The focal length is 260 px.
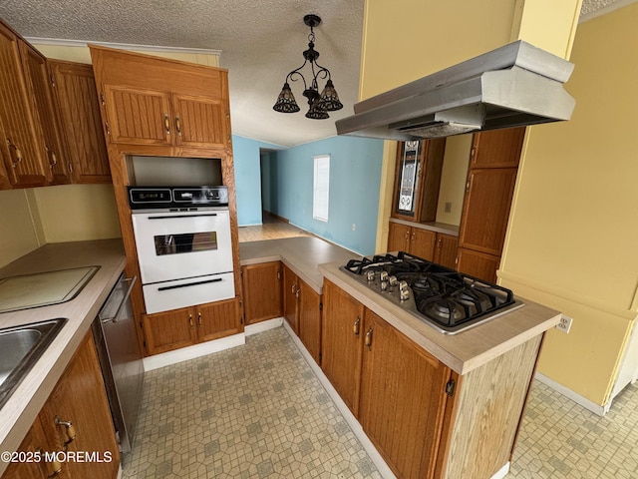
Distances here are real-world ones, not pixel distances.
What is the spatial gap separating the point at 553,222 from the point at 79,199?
346cm

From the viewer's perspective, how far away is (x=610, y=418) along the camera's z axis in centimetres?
164

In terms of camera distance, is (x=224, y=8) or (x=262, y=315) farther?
(x=262, y=315)

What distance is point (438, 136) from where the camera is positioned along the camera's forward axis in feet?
3.92

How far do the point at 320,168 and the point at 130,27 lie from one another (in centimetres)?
458

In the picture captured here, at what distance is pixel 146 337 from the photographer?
1957mm

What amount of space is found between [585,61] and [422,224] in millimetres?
1883

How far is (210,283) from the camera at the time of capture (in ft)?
6.80

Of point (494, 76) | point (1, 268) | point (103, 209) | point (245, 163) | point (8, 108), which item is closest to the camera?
point (494, 76)

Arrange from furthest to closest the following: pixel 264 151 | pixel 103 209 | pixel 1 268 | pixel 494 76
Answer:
1. pixel 264 151
2. pixel 103 209
3. pixel 1 268
4. pixel 494 76

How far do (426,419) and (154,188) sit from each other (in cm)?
199

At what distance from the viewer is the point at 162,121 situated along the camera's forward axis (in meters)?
1.72

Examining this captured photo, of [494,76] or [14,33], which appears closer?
[494,76]

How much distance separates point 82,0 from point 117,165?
0.85 meters

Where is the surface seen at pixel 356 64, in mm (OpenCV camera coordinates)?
(334, -1561, 2309)

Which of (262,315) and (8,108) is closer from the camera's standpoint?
(8,108)

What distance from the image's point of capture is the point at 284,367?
6.75ft

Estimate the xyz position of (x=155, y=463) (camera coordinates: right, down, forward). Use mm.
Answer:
(-867, 1183, 1368)

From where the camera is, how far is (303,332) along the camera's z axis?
2102 millimetres

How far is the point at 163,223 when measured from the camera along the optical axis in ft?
5.96

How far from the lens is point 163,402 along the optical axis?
175 centimetres

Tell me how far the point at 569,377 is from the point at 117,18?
3711mm

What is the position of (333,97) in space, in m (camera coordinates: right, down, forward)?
(0.11, -1.13, 2.05)
